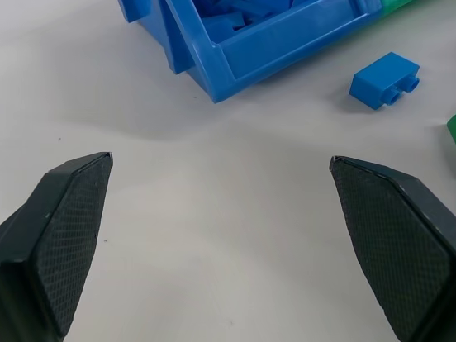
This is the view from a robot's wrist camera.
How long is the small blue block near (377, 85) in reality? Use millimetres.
It measures roughly 36 millimetres.
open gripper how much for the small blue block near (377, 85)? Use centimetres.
About 2.5 centimetres.
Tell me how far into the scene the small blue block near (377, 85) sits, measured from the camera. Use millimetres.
It's about 175 millimetres away.
